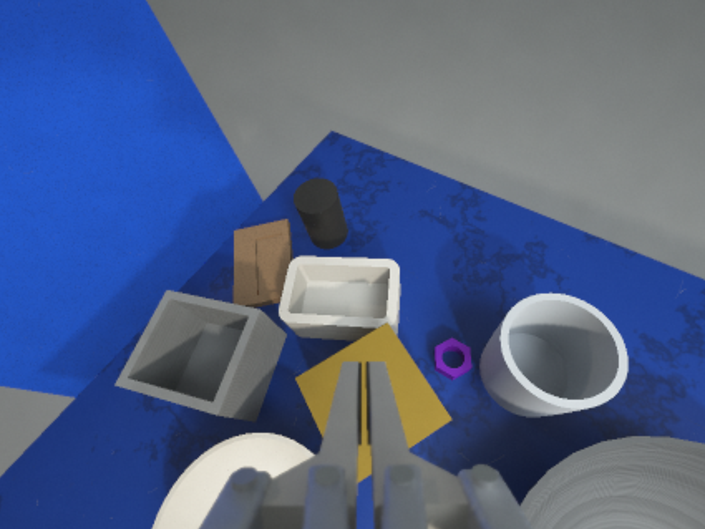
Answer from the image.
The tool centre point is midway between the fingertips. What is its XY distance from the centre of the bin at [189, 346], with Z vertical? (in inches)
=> around 5.4 inches
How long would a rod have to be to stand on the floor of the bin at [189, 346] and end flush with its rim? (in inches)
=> around 2.1 inches
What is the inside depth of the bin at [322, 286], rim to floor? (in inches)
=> around 1.2 inches
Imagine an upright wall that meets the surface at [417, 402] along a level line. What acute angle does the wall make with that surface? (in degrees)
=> around 90°
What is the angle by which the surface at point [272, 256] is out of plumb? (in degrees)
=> around 90°
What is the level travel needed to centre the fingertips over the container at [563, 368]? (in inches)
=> around 4.3 inches
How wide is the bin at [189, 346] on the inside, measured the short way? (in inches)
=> around 2.3 inches
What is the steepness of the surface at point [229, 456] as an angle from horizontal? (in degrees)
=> around 61°
